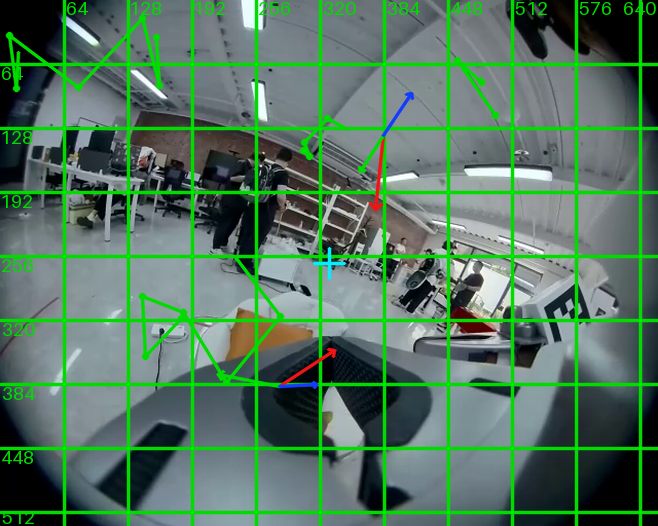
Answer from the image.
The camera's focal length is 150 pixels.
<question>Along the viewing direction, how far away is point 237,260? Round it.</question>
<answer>Looking through the camera, point 237,260 is about 2.0 metres away.</answer>
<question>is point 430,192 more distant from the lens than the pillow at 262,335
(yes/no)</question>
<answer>yes</answer>
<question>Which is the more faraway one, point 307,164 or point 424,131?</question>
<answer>Of point 307,164 and point 424,131, the one sitting further away is point 307,164.</answer>
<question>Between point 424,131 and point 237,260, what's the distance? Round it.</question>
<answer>Point 424,131 and point 237,260 sit about 3.3 metres from each other.</answer>
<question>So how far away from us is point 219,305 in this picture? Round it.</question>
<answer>The camera sees point 219,305 at a depth of 1.2 metres.</answer>
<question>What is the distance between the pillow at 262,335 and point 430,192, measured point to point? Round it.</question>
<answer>The Euclidean distance from the pillow at 262,335 to point 430,192 measures 4.6 metres.</answer>
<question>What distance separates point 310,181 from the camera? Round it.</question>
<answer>The distance from the camera to point 310,181 is 3.6 metres.</answer>
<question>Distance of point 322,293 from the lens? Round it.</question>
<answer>The camera sees point 322,293 at a depth of 2.3 metres.</answer>
